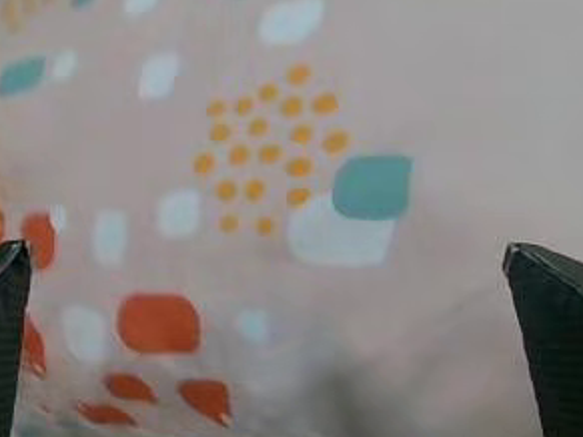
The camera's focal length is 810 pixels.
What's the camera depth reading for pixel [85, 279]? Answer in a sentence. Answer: Pixel [85, 279] sits about 11.2 inches away.
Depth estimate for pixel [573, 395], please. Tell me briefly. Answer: Somewhere near 4.0 inches.
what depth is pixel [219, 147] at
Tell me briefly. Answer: Depth: 10.3 inches.
